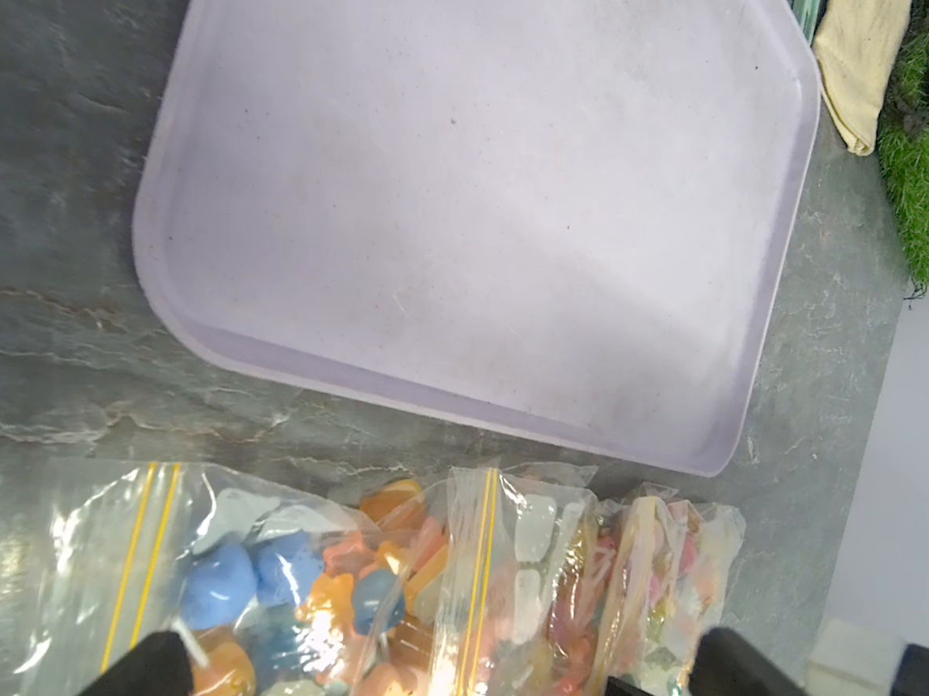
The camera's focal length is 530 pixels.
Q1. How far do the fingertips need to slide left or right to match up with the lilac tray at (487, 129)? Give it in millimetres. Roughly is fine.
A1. With respect to the gripper tips, the lateral displacement of the lilac tray is 23 millimetres right.

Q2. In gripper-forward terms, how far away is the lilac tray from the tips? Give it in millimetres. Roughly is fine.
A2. The approach-axis offset between the TCP and the lilac tray is 158 millimetres.

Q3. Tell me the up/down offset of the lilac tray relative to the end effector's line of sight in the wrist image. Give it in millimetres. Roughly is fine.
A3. The gripper-frame vertical offset from the gripper line to the lilac tray comes out to 70 millimetres up.

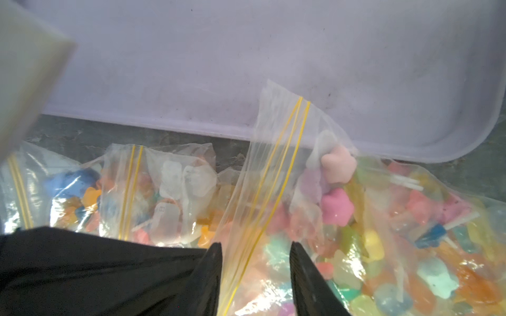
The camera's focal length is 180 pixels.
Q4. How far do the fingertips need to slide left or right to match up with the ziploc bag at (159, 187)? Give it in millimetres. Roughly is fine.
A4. With respect to the gripper tips, the lateral displacement of the ziploc bag at (159, 187) is 72 millimetres left.

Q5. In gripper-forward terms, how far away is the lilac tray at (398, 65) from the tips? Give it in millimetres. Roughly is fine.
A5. The approach-axis offset between the TCP and the lilac tray is 76 millimetres.

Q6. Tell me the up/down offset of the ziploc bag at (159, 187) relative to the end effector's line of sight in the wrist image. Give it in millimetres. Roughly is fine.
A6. The gripper-frame vertical offset from the gripper line to the ziploc bag at (159, 187) comes out to 7 millimetres up.

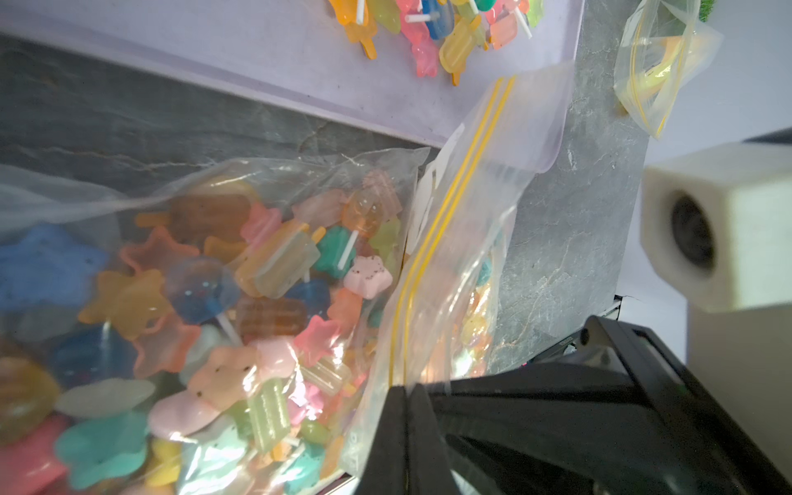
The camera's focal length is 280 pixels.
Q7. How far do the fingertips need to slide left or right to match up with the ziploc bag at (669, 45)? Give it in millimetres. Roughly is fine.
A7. With respect to the gripper tips, the lateral displacement of the ziploc bag at (669, 45) is 299 millimetres right.

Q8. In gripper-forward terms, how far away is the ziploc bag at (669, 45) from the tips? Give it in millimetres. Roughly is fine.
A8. The approach-axis offset between the TCP and the ziploc bag at (669, 45) is 303 millimetres.

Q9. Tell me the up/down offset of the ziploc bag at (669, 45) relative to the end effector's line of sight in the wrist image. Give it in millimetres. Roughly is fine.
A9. The gripper-frame vertical offset from the gripper line to the ziploc bag at (669, 45) comes out to 133 millimetres up.

